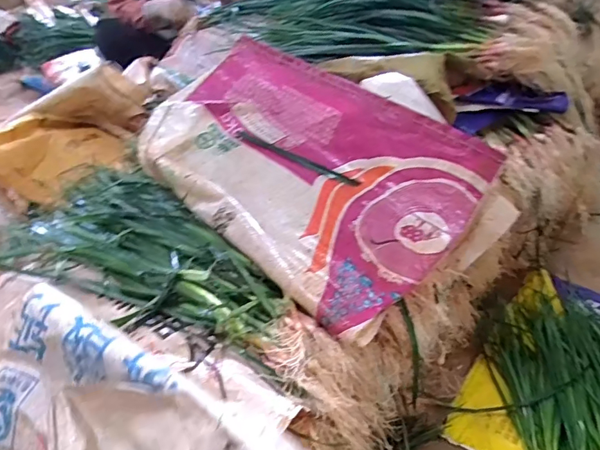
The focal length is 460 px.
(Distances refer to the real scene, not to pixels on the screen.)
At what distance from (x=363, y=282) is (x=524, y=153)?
0.449 m

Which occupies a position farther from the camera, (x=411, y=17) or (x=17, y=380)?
(x=411, y=17)

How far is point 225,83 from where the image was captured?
0.849 m

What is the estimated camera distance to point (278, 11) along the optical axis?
1169 millimetres

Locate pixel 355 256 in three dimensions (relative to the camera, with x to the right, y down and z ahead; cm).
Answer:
(7.8, 4.4, 63.3)

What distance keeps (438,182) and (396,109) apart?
13.3 centimetres

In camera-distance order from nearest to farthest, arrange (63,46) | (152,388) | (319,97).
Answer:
(152,388) < (319,97) < (63,46)

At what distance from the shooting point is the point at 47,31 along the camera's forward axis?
7.843 ft

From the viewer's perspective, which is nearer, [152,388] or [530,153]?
[152,388]

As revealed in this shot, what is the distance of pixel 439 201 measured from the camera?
0.680m

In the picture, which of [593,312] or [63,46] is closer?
[593,312]

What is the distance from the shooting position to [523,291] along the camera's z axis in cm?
99.4

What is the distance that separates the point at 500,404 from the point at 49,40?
262.1cm

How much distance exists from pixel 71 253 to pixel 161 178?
185 mm

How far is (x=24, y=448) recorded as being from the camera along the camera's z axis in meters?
0.501

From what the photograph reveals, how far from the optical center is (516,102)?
32.77 inches

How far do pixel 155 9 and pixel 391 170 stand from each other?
1.343 meters

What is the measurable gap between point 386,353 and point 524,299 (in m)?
0.522

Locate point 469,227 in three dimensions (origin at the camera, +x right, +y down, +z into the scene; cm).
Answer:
(24.9, 0.4, 66.7)

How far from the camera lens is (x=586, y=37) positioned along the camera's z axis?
90.6 centimetres

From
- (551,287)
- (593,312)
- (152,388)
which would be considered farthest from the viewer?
(551,287)

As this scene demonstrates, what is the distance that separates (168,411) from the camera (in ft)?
1.228

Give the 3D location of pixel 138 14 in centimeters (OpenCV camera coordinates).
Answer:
(-58.1, -76.0, 165.7)
